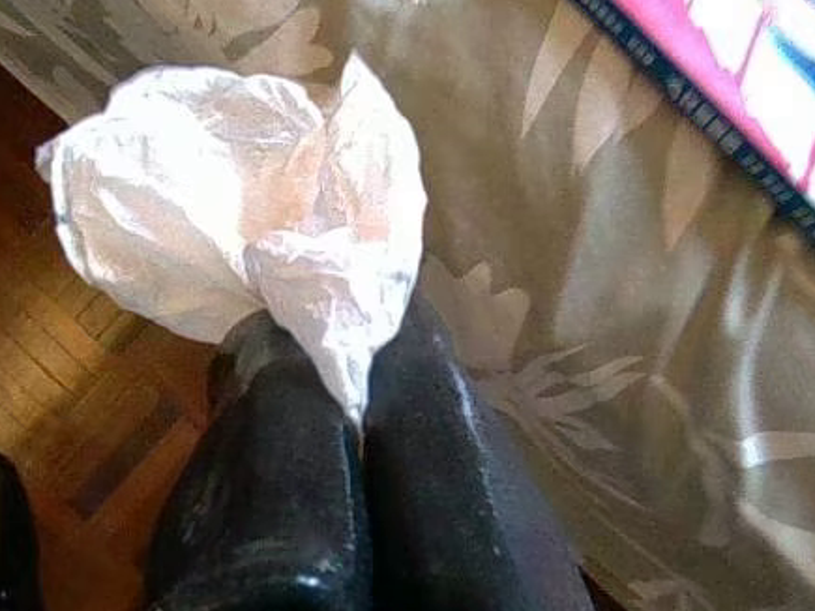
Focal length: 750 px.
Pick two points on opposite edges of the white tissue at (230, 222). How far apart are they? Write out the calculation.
Real size ≈ 3.7 cm
Edge pixels: (176, 332), (299, 84)
Apparent size = √((299 - 176)² + (332 - 84)²) = 277 px
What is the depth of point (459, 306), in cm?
26.1
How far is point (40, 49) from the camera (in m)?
0.351
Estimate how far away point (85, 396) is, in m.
0.647
